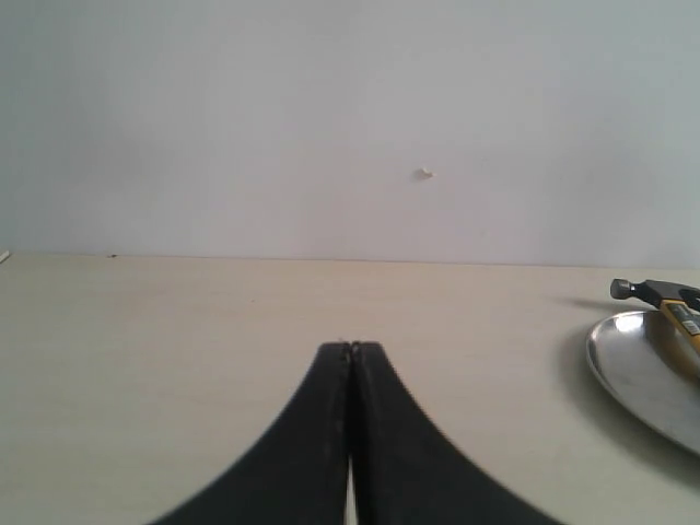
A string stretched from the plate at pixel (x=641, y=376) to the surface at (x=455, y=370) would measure 0.16 metres.
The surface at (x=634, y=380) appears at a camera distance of 0.45 metres.
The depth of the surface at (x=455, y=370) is 0.46 metres.
